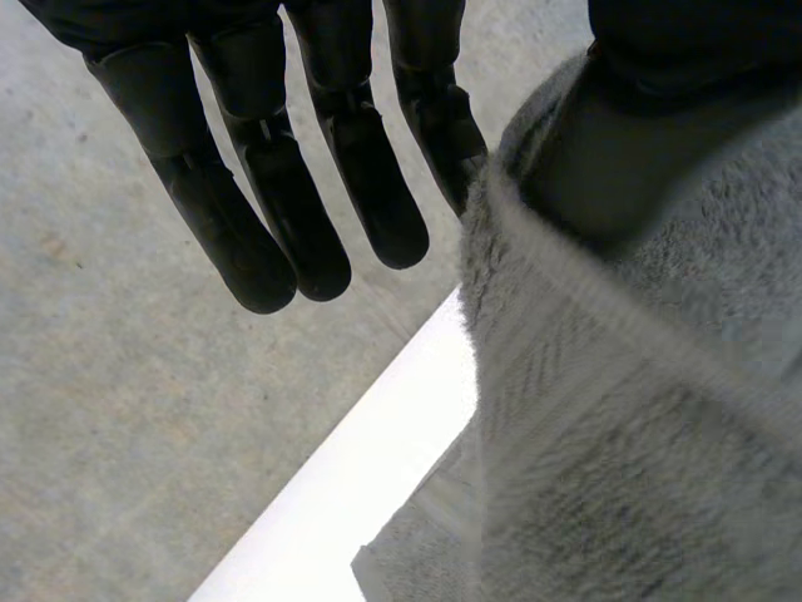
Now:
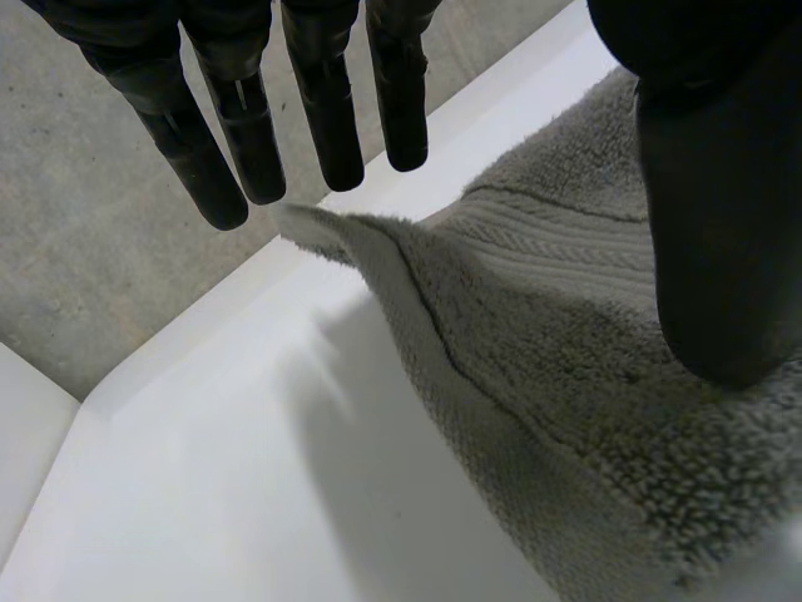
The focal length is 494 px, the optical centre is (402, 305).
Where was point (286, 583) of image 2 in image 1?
out of view
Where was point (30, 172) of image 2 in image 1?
[68, 498]
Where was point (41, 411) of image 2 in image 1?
out of view
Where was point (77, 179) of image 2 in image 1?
[105, 495]
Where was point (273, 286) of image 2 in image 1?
[275, 567]
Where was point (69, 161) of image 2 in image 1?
[99, 481]
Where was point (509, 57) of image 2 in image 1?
[431, 322]
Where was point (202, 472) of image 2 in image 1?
out of view
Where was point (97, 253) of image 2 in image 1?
[120, 554]
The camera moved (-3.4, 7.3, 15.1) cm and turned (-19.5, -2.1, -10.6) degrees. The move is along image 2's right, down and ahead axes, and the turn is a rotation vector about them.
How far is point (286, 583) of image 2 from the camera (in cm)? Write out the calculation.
Match in image 1: out of view, so can't triangulate
Estimated depth ≈ 14.8 cm
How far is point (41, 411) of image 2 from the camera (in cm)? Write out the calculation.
Match in image 1: out of view, so can't triangulate
Estimated depth ≈ 43.4 cm
